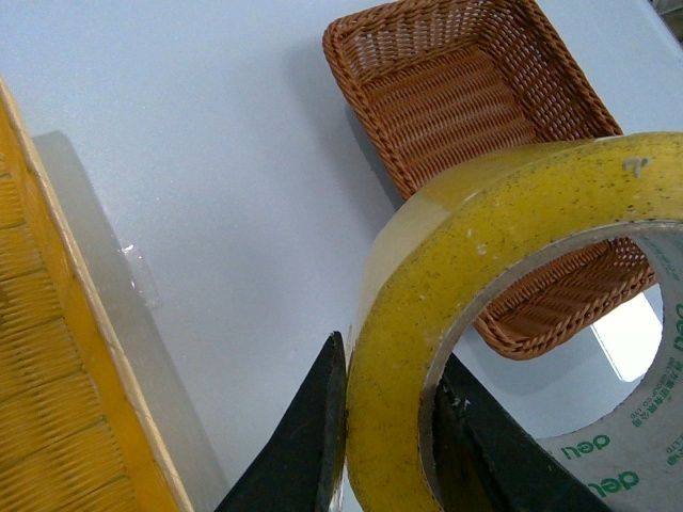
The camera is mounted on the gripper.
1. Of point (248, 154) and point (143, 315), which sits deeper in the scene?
Point (248, 154).
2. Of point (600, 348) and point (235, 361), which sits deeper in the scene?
Point (600, 348).
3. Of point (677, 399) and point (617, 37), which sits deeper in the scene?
Point (617, 37).
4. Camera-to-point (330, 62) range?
15.5 in.
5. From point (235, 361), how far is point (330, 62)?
11.1 in.
